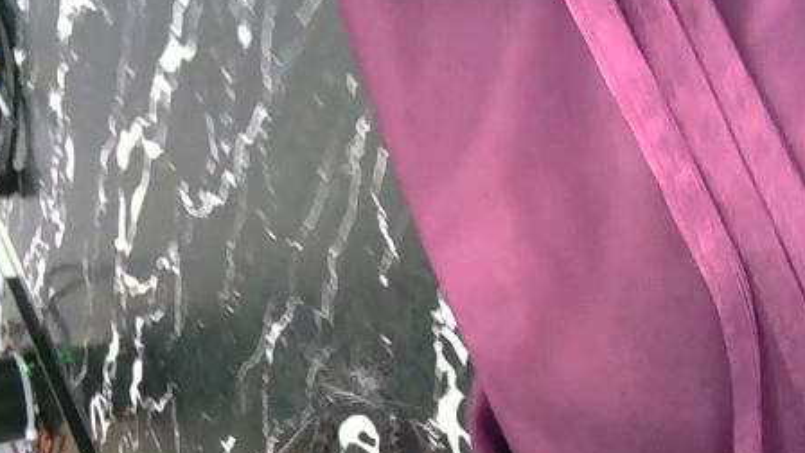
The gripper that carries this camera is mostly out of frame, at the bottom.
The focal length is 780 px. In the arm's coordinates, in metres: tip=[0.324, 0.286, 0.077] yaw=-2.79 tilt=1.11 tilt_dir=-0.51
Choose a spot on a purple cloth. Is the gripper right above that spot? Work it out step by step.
Purple cloth: at (769, 123)
Where the gripper would land: (529, 401)
Offset right in the picture ≈ 0.052 m
Offset up in the picture ≈ 0.057 m
Picture right, in the arm's axes = (cos(yaw), sin(yaw)) = (cos(-2.79), sin(-2.79)) = (-0.939, -0.344)
Picture up, in the arm's axes = (-sin(yaw), cos(yaw)) = (0.344, -0.939)
Move = offset right × picture right + offset up × picture up = 0.052 × (-0.939, -0.344) + 0.057 × (0.344, -0.939) = (-0.029, -0.071) m
Goal = tip + move = (0.324, 0.286) + (-0.029, -0.071) = (0.295, 0.215) m
Length of the move = √((-0.029)² + (-0.071)²) = 0.077 m
Lined up (within 0.02 m)? 0.077 ≥ 0.02, so no
